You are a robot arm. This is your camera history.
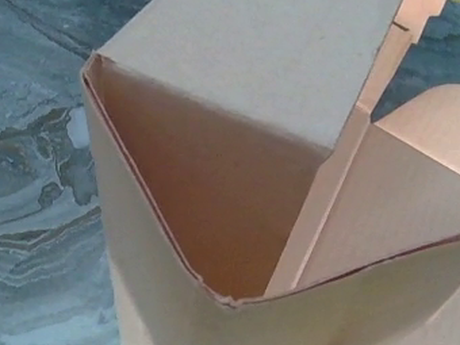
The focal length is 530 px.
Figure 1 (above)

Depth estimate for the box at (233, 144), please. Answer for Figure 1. ~8 cm
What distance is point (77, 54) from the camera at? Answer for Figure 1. ~21 cm
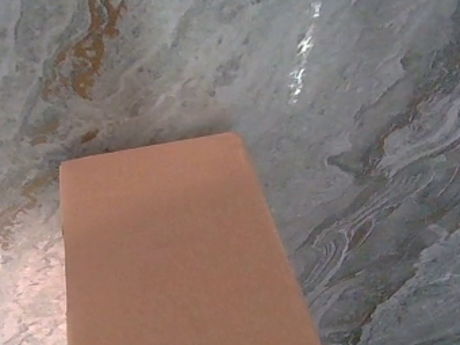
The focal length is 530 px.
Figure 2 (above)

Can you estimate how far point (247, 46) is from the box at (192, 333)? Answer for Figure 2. ~6 cm
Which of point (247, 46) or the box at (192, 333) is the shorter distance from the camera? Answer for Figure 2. The box at (192, 333)
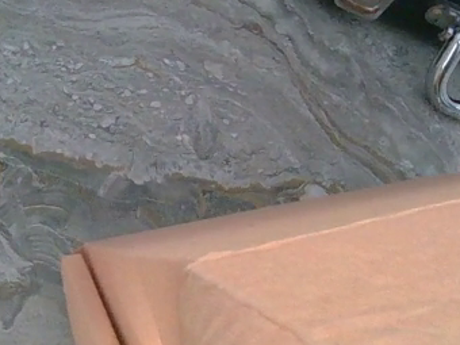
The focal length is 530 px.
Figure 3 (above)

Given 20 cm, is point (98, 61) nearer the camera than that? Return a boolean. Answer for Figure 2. True
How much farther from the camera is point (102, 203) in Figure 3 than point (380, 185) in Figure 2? 4 cm
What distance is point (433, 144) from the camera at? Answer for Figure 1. ~25 cm
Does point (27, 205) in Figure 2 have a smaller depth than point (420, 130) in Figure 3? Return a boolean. True
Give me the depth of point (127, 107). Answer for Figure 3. ~22 cm
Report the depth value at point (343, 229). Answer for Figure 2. ~17 cm
